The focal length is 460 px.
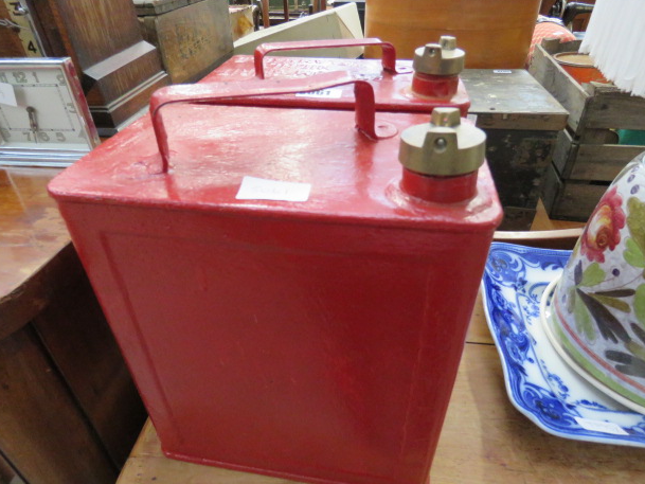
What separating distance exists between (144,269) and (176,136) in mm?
150

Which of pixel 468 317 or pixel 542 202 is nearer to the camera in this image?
pixel 468 317

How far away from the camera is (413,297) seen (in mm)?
387

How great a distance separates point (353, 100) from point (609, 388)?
502 mm

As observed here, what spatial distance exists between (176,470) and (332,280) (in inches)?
15.6

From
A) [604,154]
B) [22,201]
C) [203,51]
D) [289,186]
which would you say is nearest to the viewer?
[289,186]

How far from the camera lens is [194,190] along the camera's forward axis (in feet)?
1.24

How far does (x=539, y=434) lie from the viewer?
612 millimetres

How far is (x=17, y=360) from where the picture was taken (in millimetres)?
553

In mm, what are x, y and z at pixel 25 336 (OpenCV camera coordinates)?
(-364, 116, 561)

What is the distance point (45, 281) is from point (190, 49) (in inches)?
26.2

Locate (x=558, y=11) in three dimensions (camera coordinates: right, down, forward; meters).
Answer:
(1.40, -1.36, 2.70)

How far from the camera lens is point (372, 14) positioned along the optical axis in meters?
1.51

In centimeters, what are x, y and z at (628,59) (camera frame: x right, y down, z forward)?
(38, -23, 56)

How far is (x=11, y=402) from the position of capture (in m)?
0.55

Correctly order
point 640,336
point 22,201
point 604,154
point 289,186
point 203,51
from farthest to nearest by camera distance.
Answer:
1. point 604,154
2. point 203,51
3. point 22,201
4. point 640,336
5. point 289,186

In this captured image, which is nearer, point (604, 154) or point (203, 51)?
point (203, 51)

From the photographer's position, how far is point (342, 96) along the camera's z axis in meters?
0.59

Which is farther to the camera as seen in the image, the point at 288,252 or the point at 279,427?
the point at 279,427

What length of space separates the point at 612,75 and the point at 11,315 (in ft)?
2.60

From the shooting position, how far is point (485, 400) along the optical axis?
0.66 metres

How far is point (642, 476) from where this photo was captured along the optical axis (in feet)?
1.87

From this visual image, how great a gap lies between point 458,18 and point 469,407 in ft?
3.88
